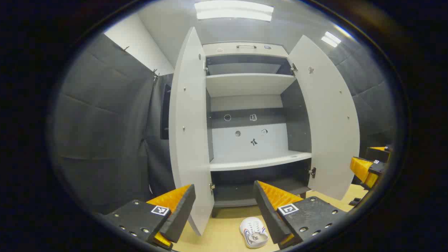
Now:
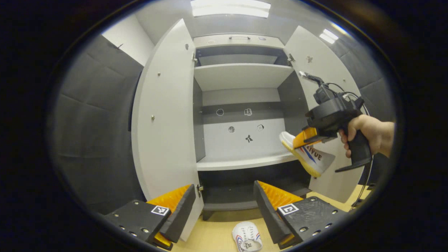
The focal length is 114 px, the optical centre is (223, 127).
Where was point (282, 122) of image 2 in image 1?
[284, 127]
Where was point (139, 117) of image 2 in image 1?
[175, 128]
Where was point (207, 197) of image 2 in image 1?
[217, 195]
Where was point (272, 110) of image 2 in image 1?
[276, 115]
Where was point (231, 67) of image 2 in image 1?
[239, 77]
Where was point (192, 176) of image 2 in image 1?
[206, 176]
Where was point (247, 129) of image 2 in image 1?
[252, 133]
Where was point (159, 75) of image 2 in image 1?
[184, 90]
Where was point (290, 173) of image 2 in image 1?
[290, 173]
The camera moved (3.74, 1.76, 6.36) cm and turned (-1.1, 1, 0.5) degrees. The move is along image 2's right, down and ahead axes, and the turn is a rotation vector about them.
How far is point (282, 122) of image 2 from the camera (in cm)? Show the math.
In image 1: (284, 127)
Lens distortion: too large to triangulate
Depth by eye ≈ 72.1 cm
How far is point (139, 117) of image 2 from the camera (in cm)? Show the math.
In image 1: (175, 128)
Lens distortion: too large to triangulate
Depth by eye ≈ 14.5 cm
